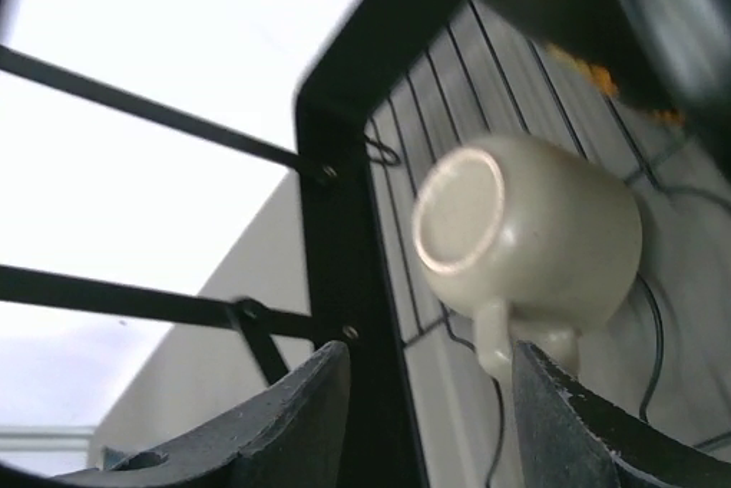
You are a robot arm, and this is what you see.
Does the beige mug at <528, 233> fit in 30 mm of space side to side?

no

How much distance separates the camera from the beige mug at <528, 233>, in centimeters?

16.1 cm

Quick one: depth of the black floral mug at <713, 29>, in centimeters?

9.2 cm

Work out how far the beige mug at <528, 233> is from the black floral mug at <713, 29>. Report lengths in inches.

3.0 in

